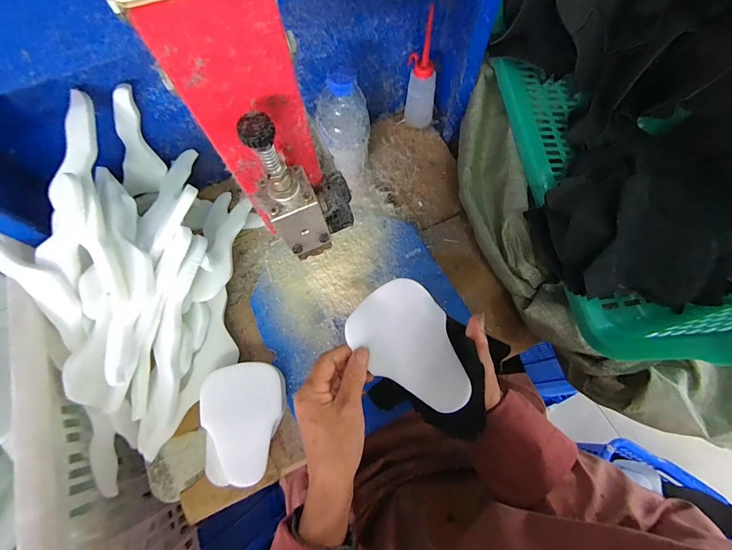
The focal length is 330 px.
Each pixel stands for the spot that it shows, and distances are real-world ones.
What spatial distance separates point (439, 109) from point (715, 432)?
2.105 ft

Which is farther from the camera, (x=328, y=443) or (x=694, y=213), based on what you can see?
(x=694, y=213)

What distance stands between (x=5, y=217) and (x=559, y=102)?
76.5 centimetres

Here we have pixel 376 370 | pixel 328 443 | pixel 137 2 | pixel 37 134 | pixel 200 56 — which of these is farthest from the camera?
pixel 37 134

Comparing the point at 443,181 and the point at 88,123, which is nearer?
the point at 88,123

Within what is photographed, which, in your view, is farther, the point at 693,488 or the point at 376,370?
the point at 693,488

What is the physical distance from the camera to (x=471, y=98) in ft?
1.77

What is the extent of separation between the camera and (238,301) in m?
0.53

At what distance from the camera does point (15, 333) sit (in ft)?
1.33

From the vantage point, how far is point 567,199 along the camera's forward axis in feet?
1.36

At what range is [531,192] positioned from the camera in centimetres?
47.8

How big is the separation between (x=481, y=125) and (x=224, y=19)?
0.47m

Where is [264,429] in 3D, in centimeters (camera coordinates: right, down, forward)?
(-13.1, 20.0, 43.0)

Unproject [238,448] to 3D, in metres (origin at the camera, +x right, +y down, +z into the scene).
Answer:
(-0.161, 0.219, 0.419)

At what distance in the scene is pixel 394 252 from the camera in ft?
1.79

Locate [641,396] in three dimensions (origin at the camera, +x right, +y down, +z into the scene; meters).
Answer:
(0.359, 0.158, 0.430)

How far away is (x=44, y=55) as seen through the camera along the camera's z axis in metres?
0.29

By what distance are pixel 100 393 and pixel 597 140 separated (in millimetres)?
779

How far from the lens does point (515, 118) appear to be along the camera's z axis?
1.631 ft

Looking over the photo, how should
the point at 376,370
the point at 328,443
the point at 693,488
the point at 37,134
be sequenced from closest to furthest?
the point at 328,443
the point at 376,370
the point at 37,134
the point at 693,488

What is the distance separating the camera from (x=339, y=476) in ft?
0.96

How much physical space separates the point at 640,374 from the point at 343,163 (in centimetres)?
52.8

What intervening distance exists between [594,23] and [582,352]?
45.8 centimetres
